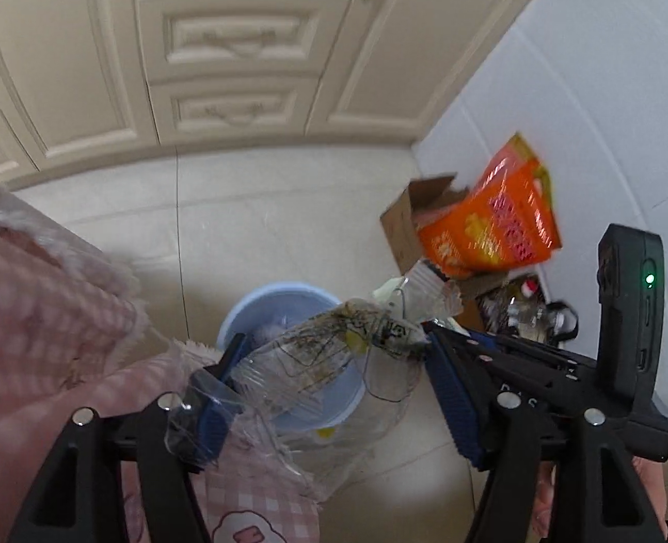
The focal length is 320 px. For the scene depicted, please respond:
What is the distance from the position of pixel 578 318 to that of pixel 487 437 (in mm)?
714

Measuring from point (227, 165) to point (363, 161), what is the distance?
16.92 inches

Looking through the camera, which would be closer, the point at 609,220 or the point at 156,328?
the point at 609,220

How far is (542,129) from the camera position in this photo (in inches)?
21.86

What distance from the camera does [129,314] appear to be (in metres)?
0.280

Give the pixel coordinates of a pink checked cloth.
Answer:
(41, 324)

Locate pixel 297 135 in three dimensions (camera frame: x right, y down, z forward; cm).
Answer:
(-10.5, -38.6, 84.6)

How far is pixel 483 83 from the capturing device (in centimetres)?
67.6

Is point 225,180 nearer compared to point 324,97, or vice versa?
point 324,97

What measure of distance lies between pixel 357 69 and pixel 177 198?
0.572 meters

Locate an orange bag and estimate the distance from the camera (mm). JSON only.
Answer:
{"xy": [495, 220], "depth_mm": 652}

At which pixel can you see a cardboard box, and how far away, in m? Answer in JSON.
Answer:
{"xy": [404, 226], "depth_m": 0.766}

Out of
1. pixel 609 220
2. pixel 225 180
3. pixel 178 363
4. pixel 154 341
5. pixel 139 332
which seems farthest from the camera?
pixel 225 180

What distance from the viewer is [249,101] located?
668mm

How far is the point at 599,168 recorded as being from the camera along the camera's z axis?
1.467ft

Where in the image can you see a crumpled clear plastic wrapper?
(313, 350)

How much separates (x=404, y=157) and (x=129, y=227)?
0.904 meters

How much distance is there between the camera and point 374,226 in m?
0.918

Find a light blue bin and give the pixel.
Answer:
(252,311)

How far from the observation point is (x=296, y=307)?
605 mm

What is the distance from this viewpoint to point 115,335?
0.252 metres

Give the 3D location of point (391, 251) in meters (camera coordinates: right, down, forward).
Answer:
(0.163, -0.056, 0.904)
